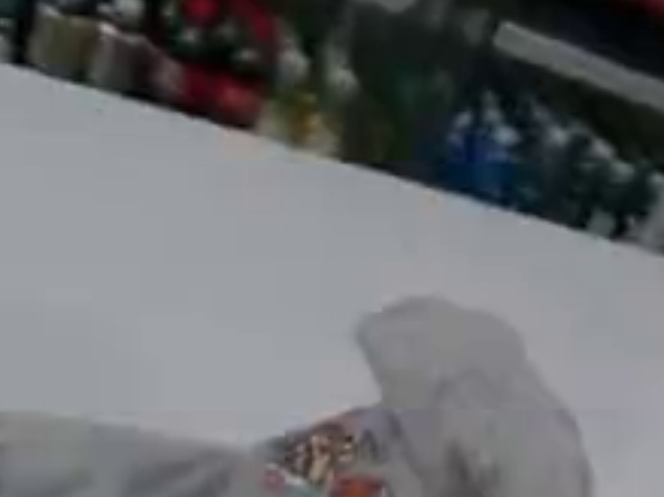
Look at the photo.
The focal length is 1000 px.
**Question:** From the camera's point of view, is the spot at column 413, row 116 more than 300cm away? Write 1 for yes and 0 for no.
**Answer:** 0

